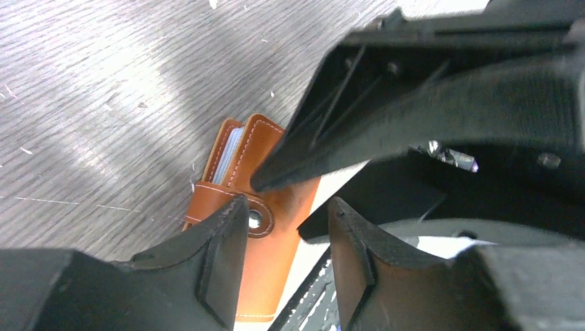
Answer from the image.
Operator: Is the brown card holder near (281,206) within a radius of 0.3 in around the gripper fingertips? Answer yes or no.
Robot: no
